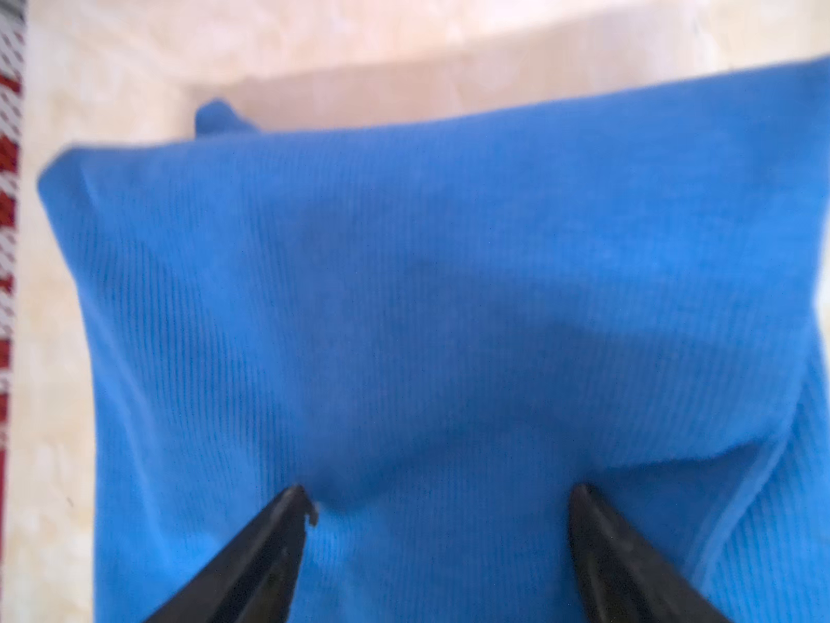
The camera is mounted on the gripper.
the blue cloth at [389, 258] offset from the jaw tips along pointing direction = 2.4 centimeters
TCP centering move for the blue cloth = left 1.0 centimeters / up 5.8 centimeters
